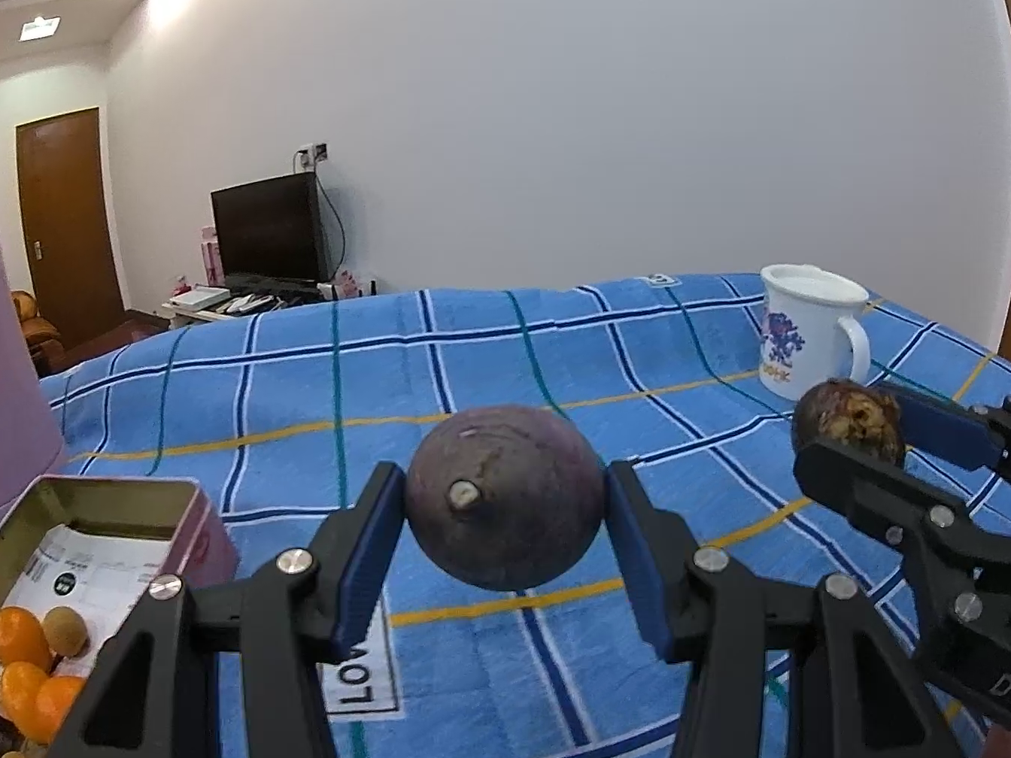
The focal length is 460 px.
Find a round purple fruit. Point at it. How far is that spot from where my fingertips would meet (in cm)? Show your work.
Where the fingertips would meet: pixel (502, 474), depth ≈ 13.1 cm
Round purple fruit: pixel (505, 486), depth ≈ 9.7 cm
Forward = object depth - fingertip depth = 9.7 - 13.1 = -3.4 cm
Right of the fingertips ≈ 0.1 cm
Down from the fingertips ≈ -0.6 cm
Distance = √(forward² + right² + down²) = √((-3.4)² + 0.1² + (-0.6)²) = 3.5 cm
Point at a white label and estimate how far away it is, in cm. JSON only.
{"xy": [359, 687], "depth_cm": 14.0}
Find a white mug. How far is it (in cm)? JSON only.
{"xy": [810, 327], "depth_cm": 29.5}
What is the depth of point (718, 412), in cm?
31.5
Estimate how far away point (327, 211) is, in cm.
171.7
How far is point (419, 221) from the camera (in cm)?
155.7
